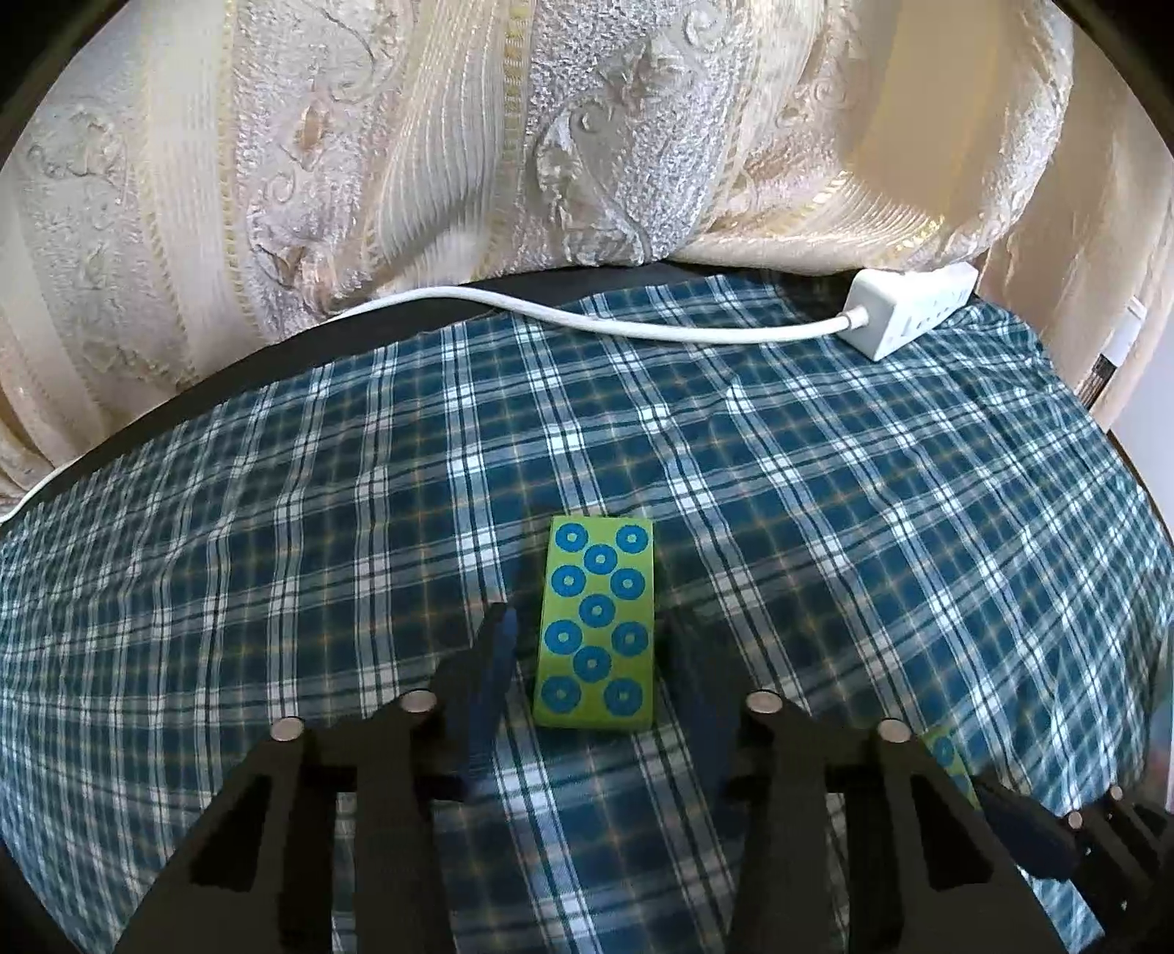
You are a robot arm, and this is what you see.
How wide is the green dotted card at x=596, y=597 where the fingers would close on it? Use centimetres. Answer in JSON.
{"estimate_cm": 2.9}
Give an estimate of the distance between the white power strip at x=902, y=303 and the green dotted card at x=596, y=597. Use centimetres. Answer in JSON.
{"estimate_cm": 21.2}
